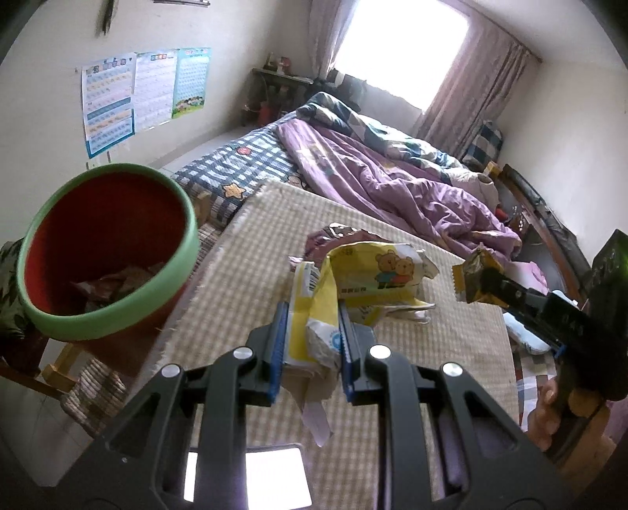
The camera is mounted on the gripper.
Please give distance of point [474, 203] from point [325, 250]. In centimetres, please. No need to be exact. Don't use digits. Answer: one hundred twenty-six centimetres
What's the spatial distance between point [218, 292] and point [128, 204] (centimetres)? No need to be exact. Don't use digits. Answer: nineteen centimetres
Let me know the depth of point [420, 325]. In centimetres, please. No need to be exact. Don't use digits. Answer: twenty-nine centimetres
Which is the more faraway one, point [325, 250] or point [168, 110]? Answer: point [168, 110]
